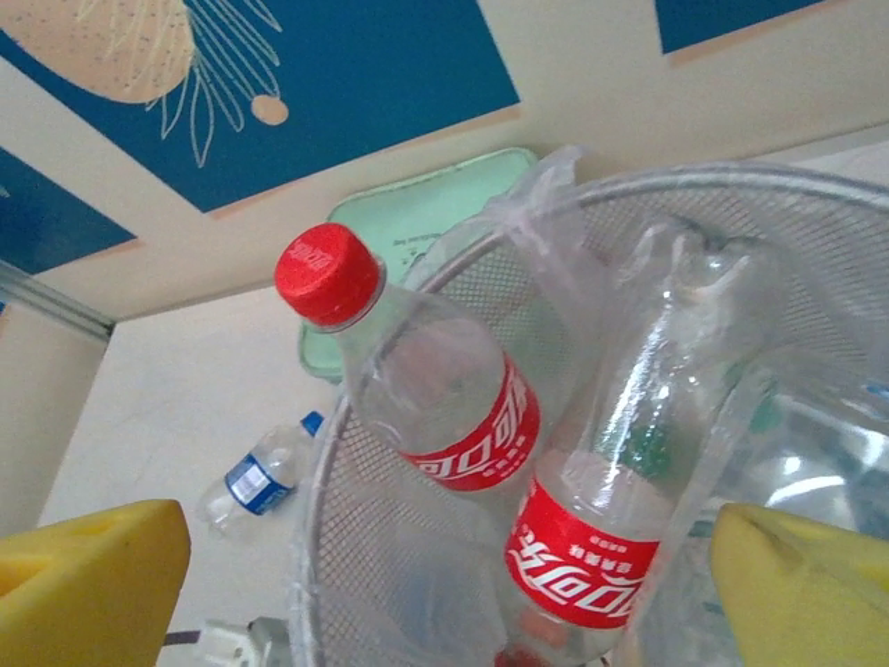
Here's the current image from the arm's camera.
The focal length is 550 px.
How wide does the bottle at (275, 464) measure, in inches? 2.3 inches.
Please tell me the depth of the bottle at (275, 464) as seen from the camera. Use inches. 22.0 inches.
